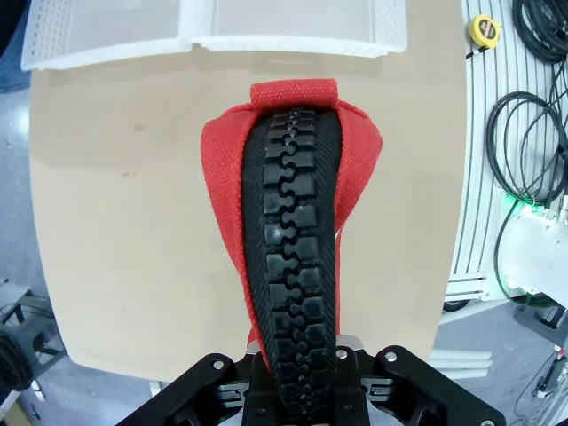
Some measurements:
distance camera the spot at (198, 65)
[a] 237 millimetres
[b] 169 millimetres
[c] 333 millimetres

c

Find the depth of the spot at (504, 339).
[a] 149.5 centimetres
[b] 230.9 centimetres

a

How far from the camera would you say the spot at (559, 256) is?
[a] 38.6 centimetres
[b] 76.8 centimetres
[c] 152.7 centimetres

a

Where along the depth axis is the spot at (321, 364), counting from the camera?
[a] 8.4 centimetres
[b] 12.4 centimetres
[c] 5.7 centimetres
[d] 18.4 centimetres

a

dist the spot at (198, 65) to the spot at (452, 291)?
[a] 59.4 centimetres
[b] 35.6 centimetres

a

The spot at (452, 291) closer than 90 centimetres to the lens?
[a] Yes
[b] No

a

